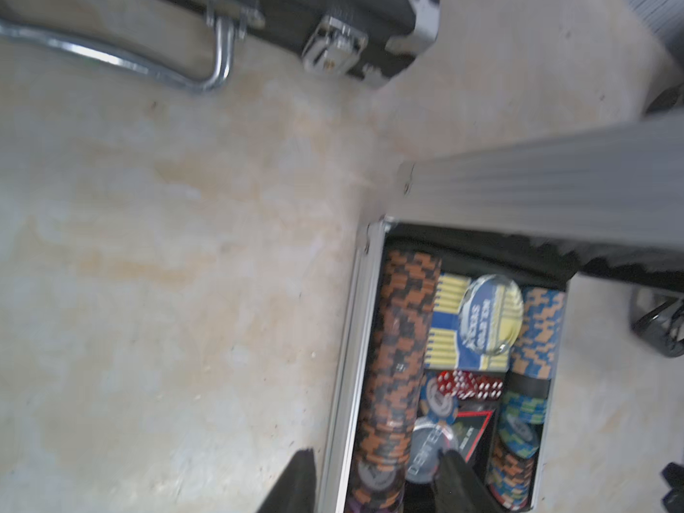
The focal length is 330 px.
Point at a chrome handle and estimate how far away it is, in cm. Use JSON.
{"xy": [85, 47], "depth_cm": 14.9}
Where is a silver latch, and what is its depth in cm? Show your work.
Pixel: (335, 45)
Opposite edges: (321, 74), (347, 24)
Size in the image = √((347 - 321)² + (74 - 24)²) = 56 px
Physical size ≈ 3.2 cm
Distance from the camera = focal length · physical size / size in the image = 330 · 3.2 / 56 = 18.9 cm
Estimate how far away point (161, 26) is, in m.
0.167
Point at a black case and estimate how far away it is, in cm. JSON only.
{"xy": [322, 9], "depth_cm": 15.9}
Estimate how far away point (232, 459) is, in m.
0.198
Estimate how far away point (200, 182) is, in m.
0.181
